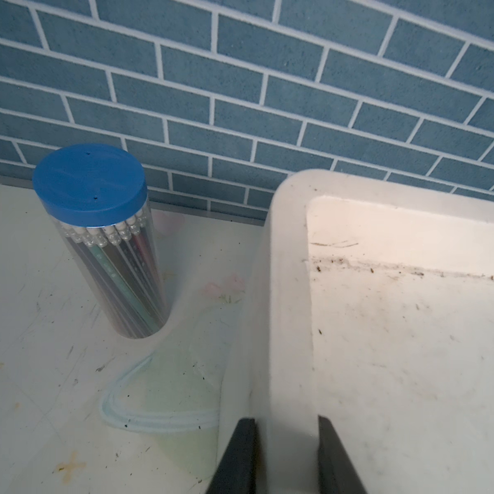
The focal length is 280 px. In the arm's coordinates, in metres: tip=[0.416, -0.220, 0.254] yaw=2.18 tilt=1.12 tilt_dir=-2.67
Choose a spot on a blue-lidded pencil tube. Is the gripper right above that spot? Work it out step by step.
Blue-lidded pencil tube: pixel (90, 179)
Going straight down, the gripper lands at: (283, 421)
Error right in the image: about -0.125 m
Error up in the image: about 0.143 m
Image right, in the arm's axes = (cos(yaw), sin(yaw)) = (cos(2.18), sin(2.18)) = (-0.572, 0.820)
Image up, in the arm's axes = (-sin(yaw), cos(yaw)) = (-0.820, -0.572)
Move = error right * image right + error up * image up = -0.125 * (-0.572, 0.820) + 0.143 * (-0.820, -0.572) = (-0.046, -0.184) m
Target = tip + move = (0.416, -0.220) + (-0.046, -0.184) = (0.370, -0.404) m
Distance to move = sqrt((-0.046)^2 + (-0.184)^2) = 0.190 m
Lined up (within 0.02 m)? 0.190 >= 0.02, so no
